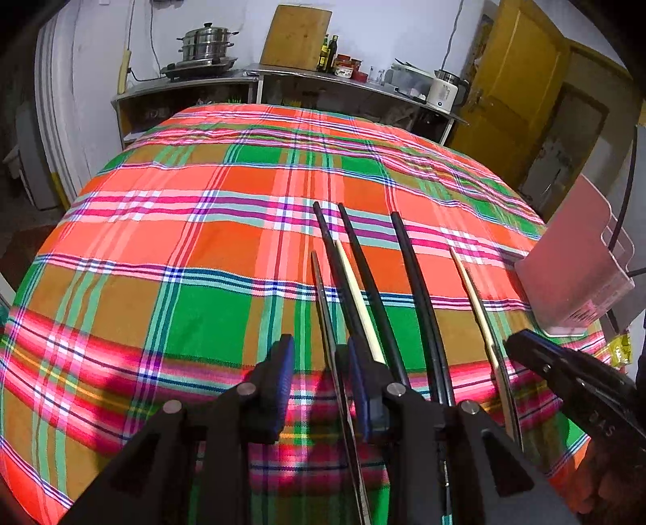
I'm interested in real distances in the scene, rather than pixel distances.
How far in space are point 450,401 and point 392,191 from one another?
7.82 inches

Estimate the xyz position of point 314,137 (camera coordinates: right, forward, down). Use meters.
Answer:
(-0.006, 0.292, -0.185)

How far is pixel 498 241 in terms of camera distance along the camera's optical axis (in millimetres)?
242

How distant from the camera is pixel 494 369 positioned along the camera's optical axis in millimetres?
135

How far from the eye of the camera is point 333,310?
0.143 meters

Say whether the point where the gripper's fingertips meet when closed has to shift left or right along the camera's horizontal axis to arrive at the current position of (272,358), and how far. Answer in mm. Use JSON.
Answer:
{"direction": "left", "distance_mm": 19}

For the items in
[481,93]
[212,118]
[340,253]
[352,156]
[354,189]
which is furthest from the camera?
[481,93]

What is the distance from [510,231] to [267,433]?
0.372 metres

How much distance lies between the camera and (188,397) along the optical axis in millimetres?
97

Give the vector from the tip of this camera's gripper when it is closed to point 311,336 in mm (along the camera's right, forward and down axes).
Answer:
(-4, 1, -3)

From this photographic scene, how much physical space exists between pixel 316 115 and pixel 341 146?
0.194 meters

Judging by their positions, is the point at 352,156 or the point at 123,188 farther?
the point at 352,156

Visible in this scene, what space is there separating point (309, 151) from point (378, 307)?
0.640ft

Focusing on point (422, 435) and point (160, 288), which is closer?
point (422, 435)

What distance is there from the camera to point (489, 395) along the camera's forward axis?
12.3 centimetres

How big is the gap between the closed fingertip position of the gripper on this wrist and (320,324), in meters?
0.011

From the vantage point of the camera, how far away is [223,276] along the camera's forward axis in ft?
0.459

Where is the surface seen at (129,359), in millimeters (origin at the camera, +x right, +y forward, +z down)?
(-100, 98, 43)

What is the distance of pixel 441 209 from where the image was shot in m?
0.243

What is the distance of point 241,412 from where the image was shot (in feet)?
0.222

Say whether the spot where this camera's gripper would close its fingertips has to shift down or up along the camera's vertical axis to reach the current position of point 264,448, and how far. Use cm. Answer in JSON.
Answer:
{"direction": "down", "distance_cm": 4.2}

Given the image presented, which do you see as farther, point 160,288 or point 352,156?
point 352,156

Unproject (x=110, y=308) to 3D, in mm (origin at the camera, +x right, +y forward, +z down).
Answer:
(-126, 109, 19)

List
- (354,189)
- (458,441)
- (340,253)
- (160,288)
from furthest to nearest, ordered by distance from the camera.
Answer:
(354,189) → (340,253) → (160,288) → (458,441)

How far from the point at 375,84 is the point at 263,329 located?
1553 mm

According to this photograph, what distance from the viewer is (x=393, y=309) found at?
6.00 inches

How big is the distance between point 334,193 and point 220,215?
101mm
